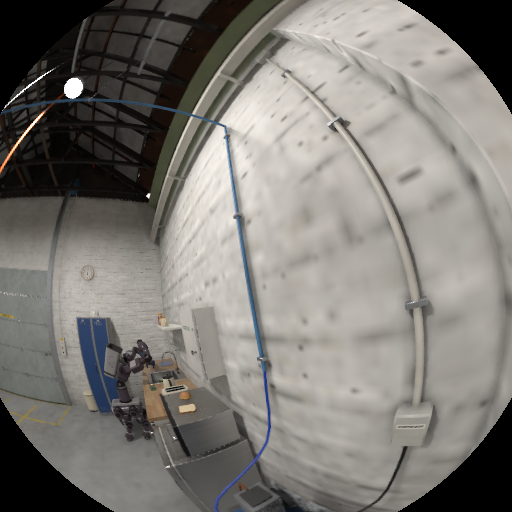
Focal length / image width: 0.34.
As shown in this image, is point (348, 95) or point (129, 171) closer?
point (348, 95)

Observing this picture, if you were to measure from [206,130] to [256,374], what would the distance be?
205.5 cm

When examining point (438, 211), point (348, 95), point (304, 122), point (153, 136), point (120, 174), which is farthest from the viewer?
point (120, 174)

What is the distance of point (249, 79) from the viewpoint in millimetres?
851

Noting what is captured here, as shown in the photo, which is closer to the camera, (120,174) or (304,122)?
(304,122)

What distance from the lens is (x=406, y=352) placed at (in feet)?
0.86

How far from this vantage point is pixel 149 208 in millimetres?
3508

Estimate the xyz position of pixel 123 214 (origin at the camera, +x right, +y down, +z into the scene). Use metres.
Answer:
(-2.945, -0.922, 3.072)

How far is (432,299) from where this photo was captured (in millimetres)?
235

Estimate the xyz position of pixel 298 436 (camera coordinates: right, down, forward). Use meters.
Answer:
(0.185, 0.784, 0.460)

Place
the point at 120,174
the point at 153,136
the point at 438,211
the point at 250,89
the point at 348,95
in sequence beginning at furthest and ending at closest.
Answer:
the point at 120,174 > the point at 153,136 > the point at 250,89 > the point at 348,95 > the point at 438,211

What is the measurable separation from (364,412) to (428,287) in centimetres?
40.0

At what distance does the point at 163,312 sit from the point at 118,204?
8.631 feet

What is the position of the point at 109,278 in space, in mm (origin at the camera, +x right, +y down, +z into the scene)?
(-2846, 437, 2577)

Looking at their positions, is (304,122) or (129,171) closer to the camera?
(304,122)

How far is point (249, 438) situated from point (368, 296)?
4.073 feet

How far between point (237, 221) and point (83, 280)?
3567mm

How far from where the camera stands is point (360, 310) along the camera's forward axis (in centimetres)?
38.1

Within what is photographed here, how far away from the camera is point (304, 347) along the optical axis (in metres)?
0.51

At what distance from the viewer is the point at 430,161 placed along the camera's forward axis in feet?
0.72

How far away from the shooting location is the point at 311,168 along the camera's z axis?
1.671ft

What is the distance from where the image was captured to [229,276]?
90.5cm

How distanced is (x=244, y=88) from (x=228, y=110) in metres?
0.23
